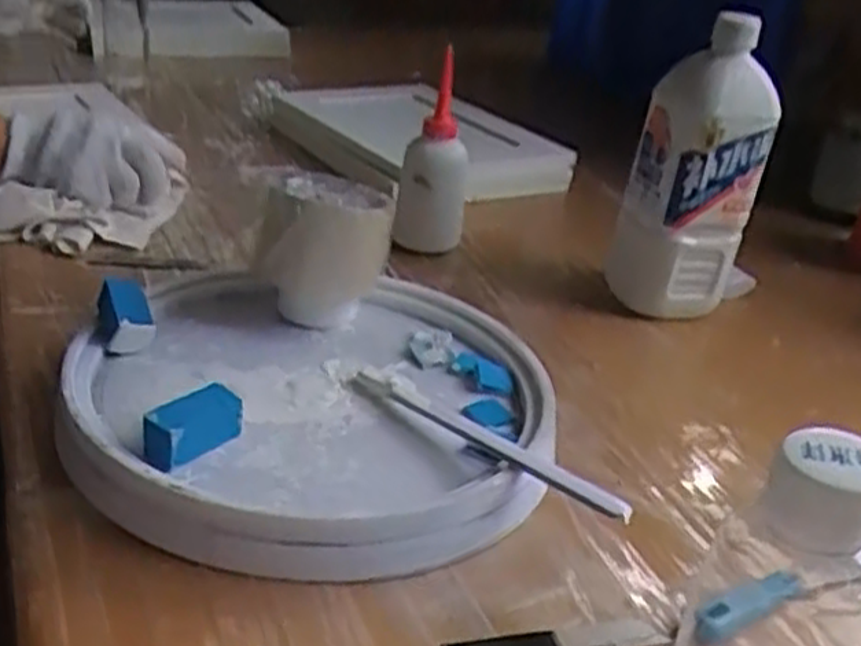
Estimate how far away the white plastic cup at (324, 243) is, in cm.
65.1
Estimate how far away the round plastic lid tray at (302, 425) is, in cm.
57.6
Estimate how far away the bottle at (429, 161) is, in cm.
82.0
